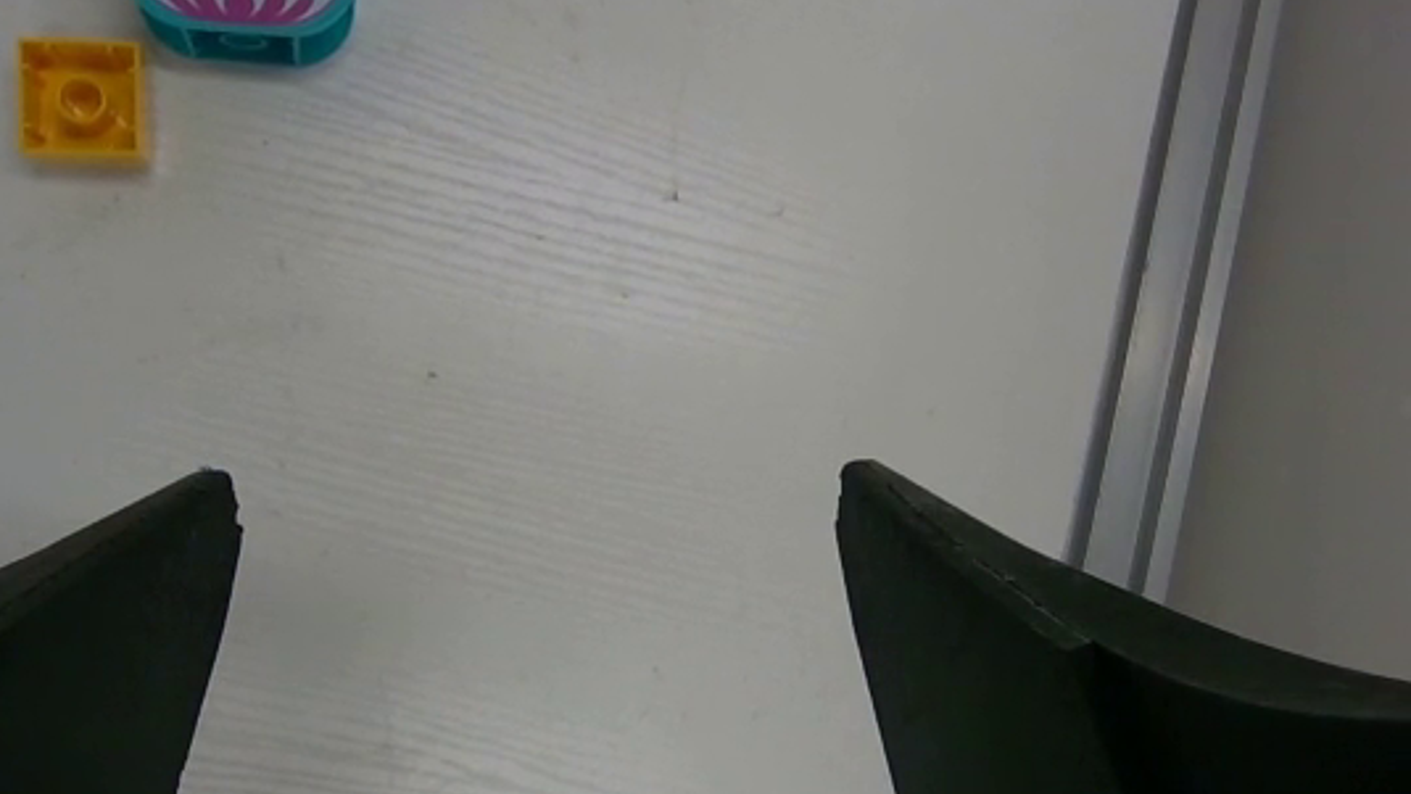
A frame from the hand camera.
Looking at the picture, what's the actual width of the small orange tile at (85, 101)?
Roughly 3.5 cm.
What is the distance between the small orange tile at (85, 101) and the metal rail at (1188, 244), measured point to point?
Roughly 40.1 cm.
